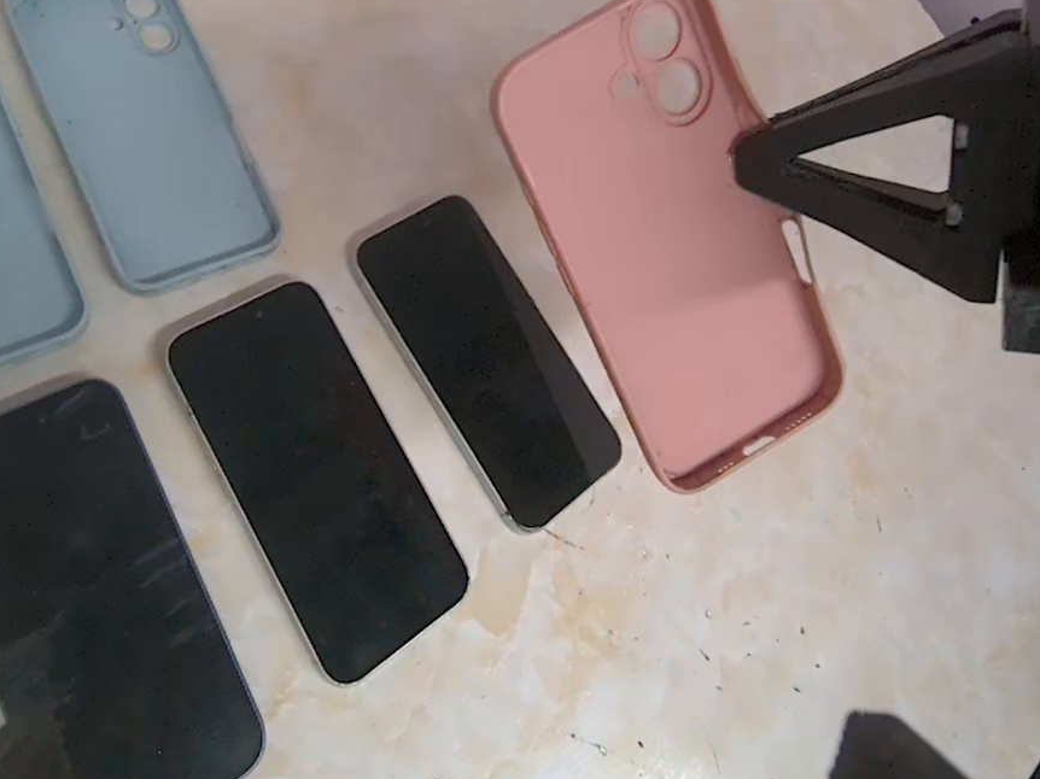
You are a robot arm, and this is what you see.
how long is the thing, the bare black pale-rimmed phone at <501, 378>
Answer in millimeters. 145
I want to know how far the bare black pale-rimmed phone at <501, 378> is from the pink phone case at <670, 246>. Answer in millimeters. 133
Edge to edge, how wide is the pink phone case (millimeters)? 69
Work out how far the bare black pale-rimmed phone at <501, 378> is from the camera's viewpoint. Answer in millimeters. 378
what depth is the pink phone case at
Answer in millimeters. 263
